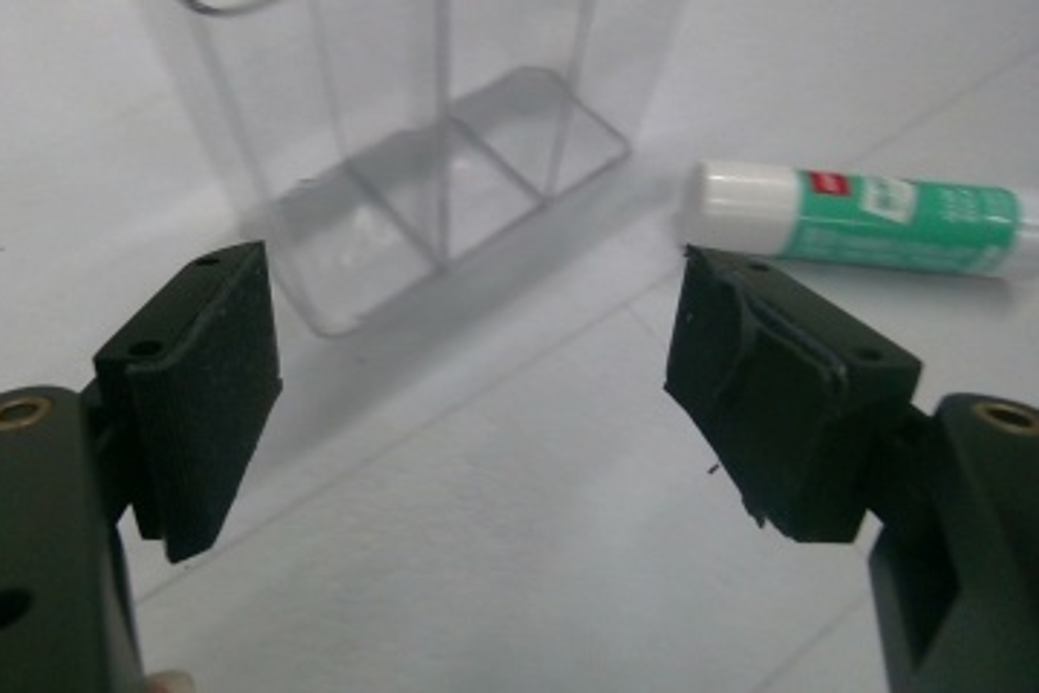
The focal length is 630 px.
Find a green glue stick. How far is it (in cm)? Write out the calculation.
Pixel: (766, 209)
Edge pixels: (862, 265), (870, 176)
Apparent span = √((870 − 862)² + (265 − 176)²) = 89 px
Physical span ≈ 2.5 cm
Distance from the camera = focal length × physical span / apparent span = 630 × 2.5 / 89 = 17.7 cm
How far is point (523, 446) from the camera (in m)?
0.16
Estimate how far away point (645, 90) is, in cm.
22.5
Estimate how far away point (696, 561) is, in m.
0.15
